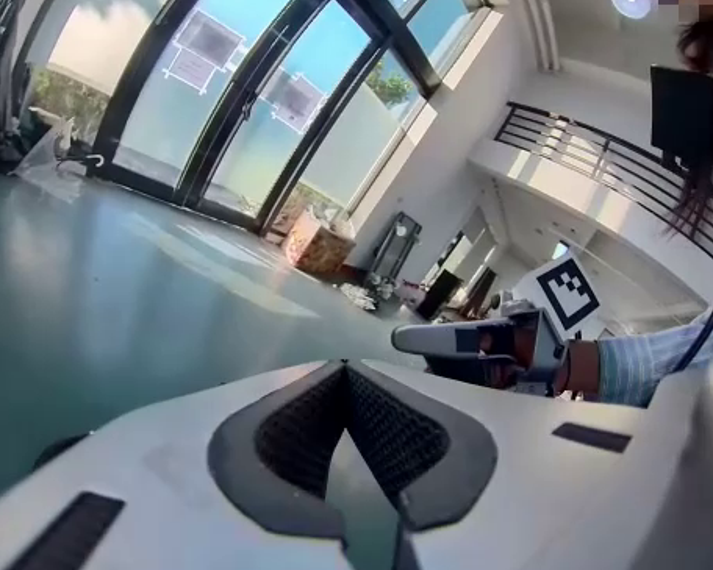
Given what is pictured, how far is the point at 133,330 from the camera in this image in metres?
0.742

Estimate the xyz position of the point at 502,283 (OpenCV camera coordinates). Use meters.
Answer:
(4.564, 0.063, 6.865)

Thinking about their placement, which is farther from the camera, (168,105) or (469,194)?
(469,194)

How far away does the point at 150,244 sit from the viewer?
1.144 m

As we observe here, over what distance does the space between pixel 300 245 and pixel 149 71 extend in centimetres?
196.0

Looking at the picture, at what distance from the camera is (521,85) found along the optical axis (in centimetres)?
270.5

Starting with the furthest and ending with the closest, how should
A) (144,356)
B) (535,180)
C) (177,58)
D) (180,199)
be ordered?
(535,180)
(180,199)
(177,58)
(144,356)

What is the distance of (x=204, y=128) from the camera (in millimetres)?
1380

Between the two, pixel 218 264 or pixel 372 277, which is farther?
pixel 372 277

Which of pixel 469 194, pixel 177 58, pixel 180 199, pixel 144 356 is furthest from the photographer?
pixel 469 194

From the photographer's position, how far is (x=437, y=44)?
6.405 ft

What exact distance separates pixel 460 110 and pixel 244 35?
8.578 feet

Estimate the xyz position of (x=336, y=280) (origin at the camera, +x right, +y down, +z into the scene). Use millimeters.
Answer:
(-223, -51, 2721)

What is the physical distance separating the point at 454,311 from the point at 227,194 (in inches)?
263.57

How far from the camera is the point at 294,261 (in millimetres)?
2281

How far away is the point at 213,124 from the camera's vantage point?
1.398 m

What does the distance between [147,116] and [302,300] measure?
74.35 inches

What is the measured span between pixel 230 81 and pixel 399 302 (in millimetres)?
3381

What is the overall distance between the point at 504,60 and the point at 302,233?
3837 mm

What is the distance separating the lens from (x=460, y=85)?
2147 mm

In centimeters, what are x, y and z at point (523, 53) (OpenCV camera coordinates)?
(280.8, -357.0, 226.3)

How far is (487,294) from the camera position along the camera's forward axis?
7.080 m

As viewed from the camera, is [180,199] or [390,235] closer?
[180,199]
